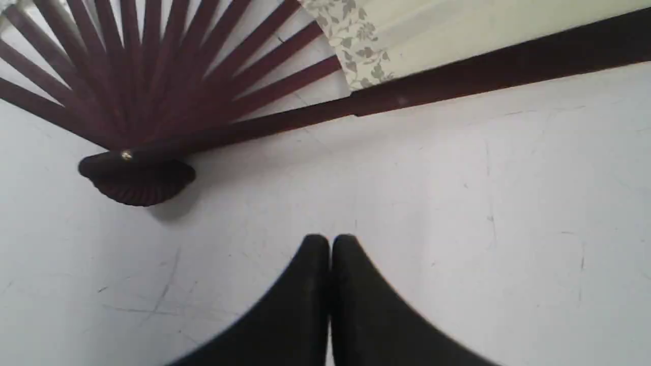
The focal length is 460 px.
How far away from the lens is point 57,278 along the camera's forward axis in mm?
255

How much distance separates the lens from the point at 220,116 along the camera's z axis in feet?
0.766

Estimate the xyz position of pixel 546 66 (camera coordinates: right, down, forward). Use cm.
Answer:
(10.7, -4.5, 22.9)

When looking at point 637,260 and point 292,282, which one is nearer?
point 292,282

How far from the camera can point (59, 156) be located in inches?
10.02

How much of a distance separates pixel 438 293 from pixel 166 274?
0.144 m

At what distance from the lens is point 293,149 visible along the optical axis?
24.6 centimetres

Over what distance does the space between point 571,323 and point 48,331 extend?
0.277 meters

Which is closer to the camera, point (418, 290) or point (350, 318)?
point (350, 318)

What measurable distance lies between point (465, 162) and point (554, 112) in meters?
0.051

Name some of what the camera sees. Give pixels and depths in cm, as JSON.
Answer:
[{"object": "pivot", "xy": [135, 172], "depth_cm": 22.9}]

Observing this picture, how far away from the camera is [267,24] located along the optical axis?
0.235 meters

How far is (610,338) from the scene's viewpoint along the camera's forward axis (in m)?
0.235

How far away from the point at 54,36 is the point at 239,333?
24.3 centimetres

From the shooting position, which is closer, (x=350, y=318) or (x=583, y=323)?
(x=350, y=318)

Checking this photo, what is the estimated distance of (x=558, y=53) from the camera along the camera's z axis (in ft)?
0.751

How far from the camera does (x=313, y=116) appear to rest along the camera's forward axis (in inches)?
8.89

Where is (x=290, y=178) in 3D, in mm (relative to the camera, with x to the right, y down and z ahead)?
(-21, 11, 246)
